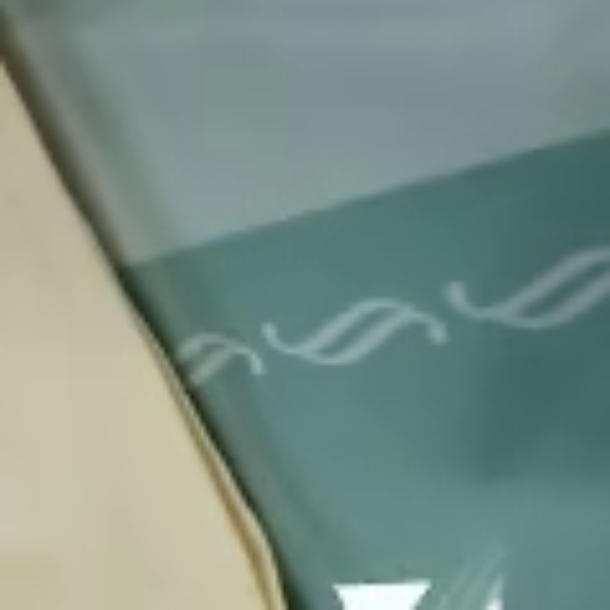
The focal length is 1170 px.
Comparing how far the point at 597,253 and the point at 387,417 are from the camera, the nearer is the point at 597,253.
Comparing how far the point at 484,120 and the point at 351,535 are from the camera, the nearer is the point at 484,120.
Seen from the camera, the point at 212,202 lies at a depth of 20.4 centimeters.
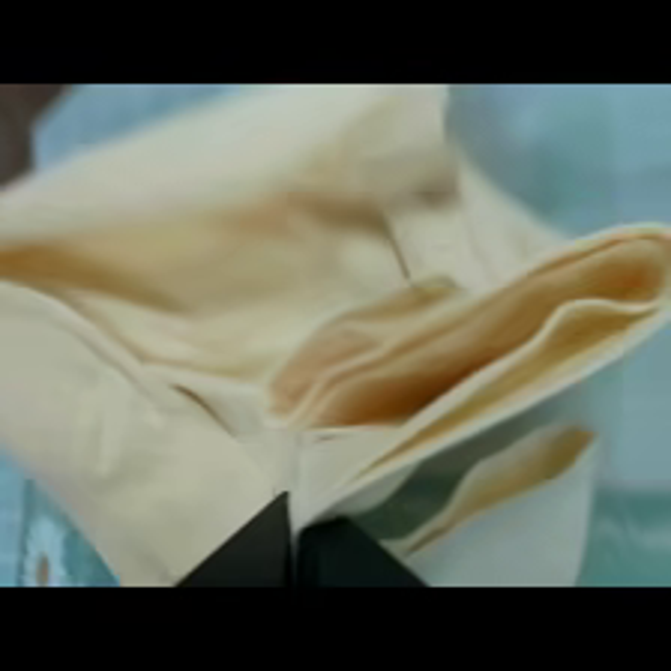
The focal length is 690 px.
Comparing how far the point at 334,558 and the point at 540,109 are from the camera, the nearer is the point at 334,558.
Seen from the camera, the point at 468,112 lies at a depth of 34.3 centimeters.
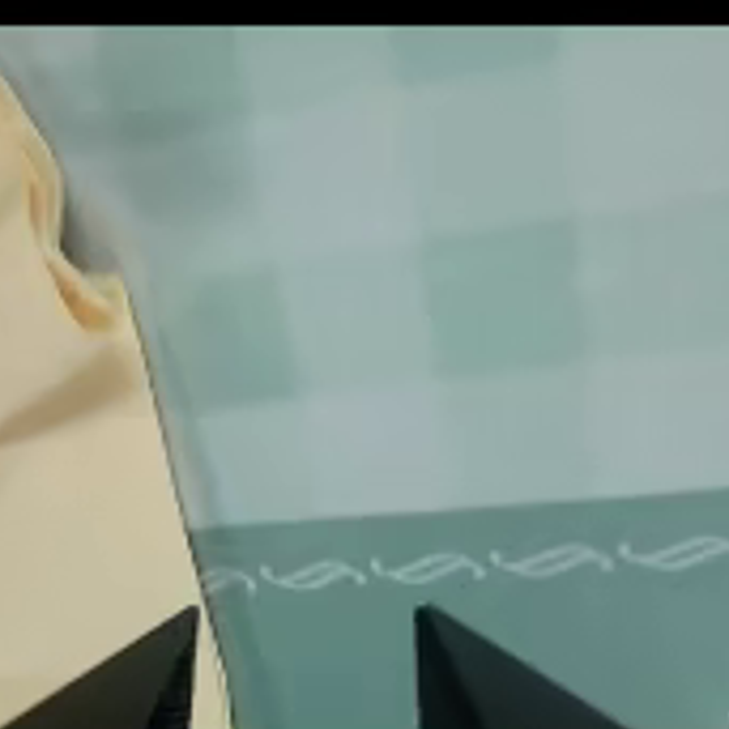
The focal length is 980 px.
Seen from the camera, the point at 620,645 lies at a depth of 30.1 centimeters.
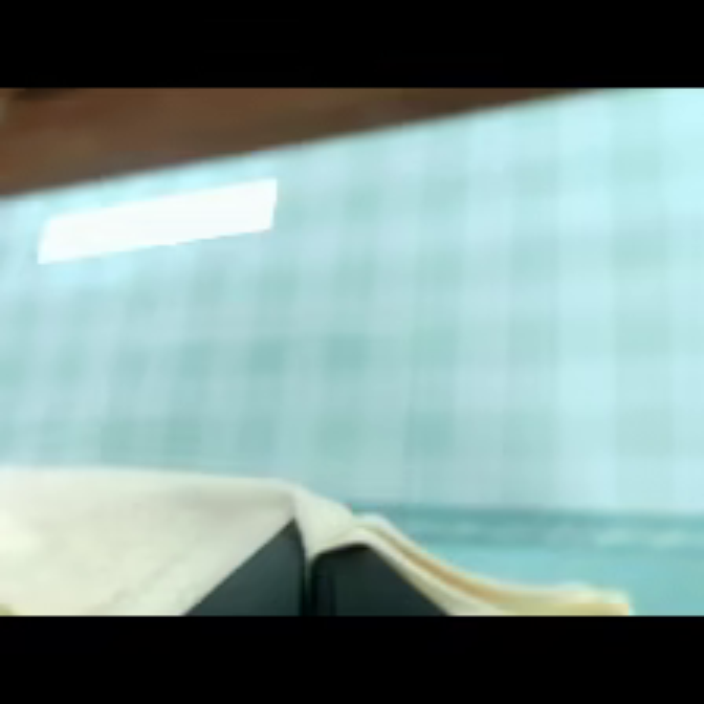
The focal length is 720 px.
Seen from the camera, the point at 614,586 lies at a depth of 49.7 centimeters.
